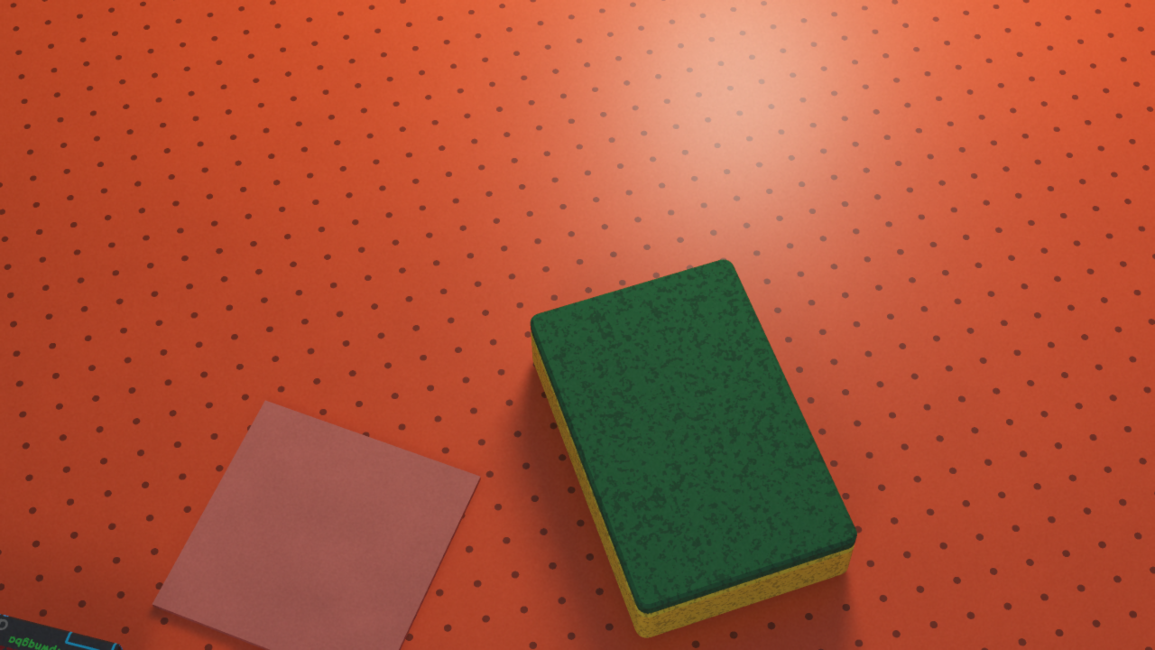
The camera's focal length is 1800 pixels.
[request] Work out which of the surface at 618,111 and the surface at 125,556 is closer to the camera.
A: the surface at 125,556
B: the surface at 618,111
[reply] A
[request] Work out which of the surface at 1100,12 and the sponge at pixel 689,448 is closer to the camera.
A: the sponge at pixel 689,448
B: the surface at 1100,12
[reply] A
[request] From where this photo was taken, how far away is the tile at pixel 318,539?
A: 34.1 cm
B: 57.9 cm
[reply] B
